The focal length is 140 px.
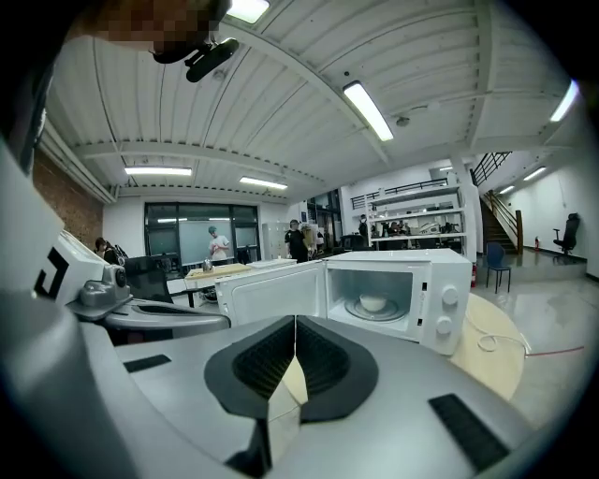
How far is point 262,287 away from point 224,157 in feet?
9.134

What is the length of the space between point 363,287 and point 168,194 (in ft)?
15.006

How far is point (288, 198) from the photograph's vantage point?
4.878 meters

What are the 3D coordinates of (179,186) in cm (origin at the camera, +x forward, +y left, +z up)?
(299.1, 314.0, 160.8)

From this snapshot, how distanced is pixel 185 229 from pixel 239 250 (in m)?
1.704

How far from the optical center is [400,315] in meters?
0.389

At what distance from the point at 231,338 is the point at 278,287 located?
347 millimetres

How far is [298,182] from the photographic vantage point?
3.883 metres

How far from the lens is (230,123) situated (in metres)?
1.568

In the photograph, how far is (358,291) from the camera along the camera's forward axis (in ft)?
2.158

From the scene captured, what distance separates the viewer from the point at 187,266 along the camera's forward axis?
3.412 metres

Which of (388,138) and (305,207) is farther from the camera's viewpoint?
(305,207)

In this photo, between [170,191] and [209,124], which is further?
[170,191]

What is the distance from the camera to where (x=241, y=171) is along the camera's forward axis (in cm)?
300.0

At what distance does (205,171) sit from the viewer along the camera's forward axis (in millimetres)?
2672

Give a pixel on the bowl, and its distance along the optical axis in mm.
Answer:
(373, 304), 452 mm

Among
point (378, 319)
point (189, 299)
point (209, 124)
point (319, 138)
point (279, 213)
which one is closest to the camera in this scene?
point (378, 319)

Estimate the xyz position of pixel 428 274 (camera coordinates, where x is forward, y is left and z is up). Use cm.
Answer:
(27.2, -32.3, -6.9)
